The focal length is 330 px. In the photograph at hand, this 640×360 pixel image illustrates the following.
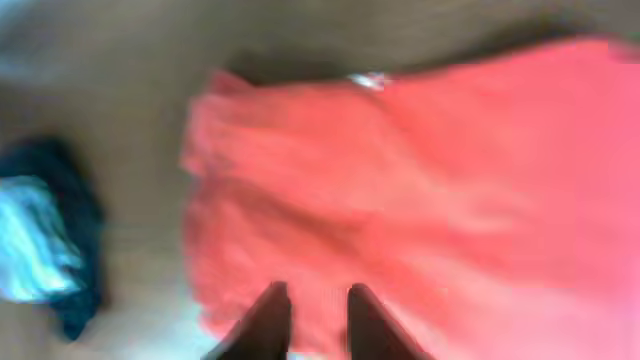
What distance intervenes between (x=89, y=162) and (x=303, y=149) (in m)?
0.384

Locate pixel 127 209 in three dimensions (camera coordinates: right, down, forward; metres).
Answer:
(-0.257, 0.042, 0.438)

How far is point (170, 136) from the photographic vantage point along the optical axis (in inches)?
14.47

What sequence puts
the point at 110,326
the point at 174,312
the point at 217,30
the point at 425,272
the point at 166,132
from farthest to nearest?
the point at 110,326, the point at 174,312, the point at 166,132, the point at 217,30, the point at 425,272

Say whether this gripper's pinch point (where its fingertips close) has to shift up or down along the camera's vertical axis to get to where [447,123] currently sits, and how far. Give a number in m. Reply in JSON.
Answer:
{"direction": "up", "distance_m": 0.071}

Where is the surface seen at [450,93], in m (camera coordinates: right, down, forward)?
(0.086, -0.055, 0.210)

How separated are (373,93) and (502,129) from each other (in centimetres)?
8.8

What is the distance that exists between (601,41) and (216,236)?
0.322 metres

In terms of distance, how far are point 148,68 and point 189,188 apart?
14.7 centimetres

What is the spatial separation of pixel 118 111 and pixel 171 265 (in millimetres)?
209

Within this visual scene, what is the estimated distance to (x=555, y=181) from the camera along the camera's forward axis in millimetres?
190

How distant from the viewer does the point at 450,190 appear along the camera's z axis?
22.0cm

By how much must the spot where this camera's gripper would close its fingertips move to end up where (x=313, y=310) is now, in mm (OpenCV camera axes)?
(-3, 83, 194)

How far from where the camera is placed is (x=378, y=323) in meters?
0.066

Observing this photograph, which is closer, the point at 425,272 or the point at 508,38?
the point at 508,38

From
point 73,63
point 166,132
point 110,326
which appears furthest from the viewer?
point 110,326

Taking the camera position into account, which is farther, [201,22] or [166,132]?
[166,132]

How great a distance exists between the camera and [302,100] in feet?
0.871

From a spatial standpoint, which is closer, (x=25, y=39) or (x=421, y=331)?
(x=421, y=331)

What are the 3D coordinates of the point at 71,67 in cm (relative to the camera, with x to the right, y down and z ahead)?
(-35.3, -16.0, 46.1)

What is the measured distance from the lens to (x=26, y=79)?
1.784ft

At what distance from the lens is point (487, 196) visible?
209 mm

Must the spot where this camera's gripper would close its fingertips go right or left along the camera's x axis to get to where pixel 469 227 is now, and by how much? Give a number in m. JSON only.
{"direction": "right", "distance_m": 0.103}

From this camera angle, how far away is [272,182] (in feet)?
0.942

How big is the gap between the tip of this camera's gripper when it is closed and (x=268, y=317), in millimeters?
27

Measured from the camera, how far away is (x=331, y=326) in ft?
0.930

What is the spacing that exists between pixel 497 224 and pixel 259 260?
20.0 cm
